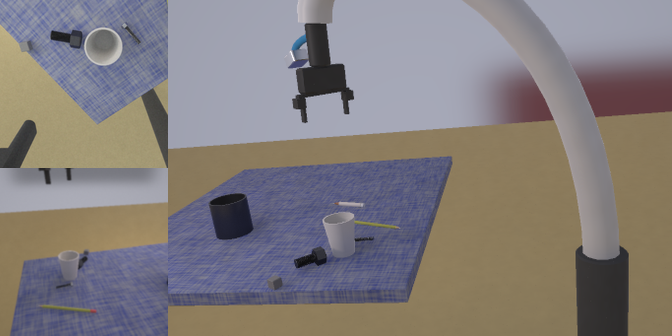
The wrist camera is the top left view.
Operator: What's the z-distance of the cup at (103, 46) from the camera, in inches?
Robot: 15.1 in
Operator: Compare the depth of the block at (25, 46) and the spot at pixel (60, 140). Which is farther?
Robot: the spot at pixel (60, 140)
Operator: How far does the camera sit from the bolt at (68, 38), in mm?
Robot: 365 mm
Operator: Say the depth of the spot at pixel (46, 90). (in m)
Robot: 1.271 m
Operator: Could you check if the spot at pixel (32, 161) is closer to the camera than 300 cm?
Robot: yes
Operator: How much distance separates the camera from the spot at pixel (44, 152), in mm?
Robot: 1500 mm
